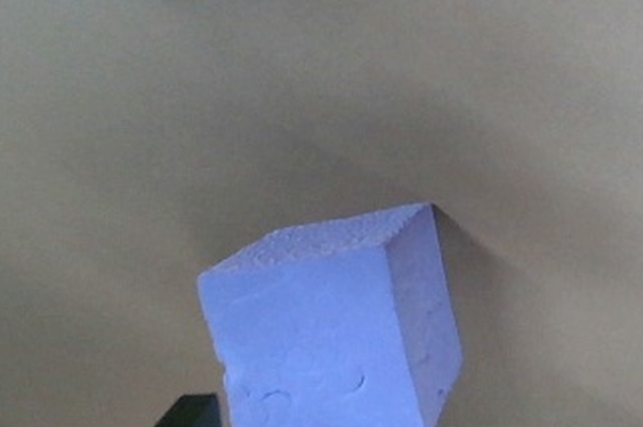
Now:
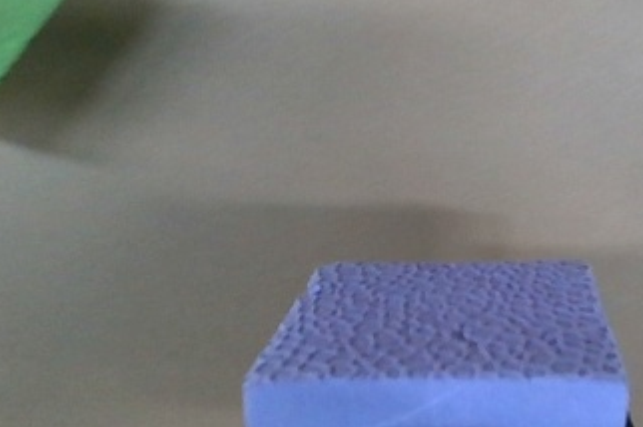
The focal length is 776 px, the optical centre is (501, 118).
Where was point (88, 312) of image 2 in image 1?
[111, 107]
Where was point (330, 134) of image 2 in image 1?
[344, 33]
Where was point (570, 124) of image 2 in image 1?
[538, 93]
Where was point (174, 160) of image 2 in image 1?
[216, 11]
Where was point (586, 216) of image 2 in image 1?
[525, 173]
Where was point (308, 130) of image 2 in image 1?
[328, 24]
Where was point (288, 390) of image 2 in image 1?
moved
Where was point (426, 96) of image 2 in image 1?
[430, 29]
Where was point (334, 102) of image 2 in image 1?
[356, 8]
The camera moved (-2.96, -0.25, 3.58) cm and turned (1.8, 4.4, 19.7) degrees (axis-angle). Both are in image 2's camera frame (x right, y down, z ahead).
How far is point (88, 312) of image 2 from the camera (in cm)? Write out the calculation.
In image 1: (111, 107)
Lens distortion: small
Corrected for the turn = (111, 107) rotated by (-1.8, -4.4, -19.7) degrees = (58, 280)
Disparity in y = 280 - 312 = -32 px
Pixels from centre = 280 - 118 = 162 px
Depth = (focal length × move down - pixels from centre × move ahead) / disparity = (776 × (-0.25) - 162 × 3.58) / (-32) = (-194 - 579.96) / (-32) = -773.96 / (-32) = 24.2 cm
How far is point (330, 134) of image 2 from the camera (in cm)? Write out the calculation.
In image 1: (344, 33)
Lens distortion: small
Corrected for the turn = (344, 33) rotated by (-1.8, -4.4, -19.7) degrees = (267, 125)
Disparity in x = 267 - 330 = -63 px
Pixels from centre = 267 - 501 = -234 px
Depth = (focal length × move right - pixels from centre × move ahead) / disparity = (776 × (-2.96) - (-234) × 3.58) / (-63) = (-2296.96 - (-837.72)) / (-63) = -1459.24 / (-63) = 23.2 cm
